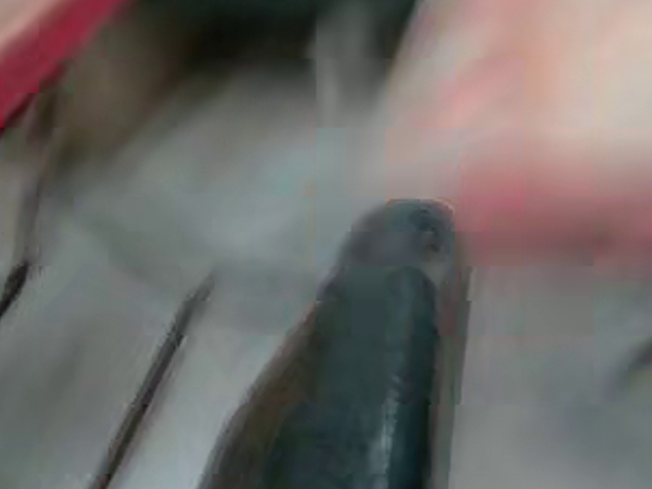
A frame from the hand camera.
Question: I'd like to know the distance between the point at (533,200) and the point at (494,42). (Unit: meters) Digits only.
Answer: 0.093

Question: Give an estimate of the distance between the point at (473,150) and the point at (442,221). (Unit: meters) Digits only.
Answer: 0.135

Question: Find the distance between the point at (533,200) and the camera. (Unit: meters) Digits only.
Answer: 0.198

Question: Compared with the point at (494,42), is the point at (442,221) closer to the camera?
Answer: yes

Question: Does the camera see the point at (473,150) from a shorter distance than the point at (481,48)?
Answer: yes

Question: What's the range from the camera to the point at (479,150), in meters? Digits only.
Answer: 0.219

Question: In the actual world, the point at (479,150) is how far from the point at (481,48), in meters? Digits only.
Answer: 0.064

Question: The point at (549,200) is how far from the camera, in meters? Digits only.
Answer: 0.197

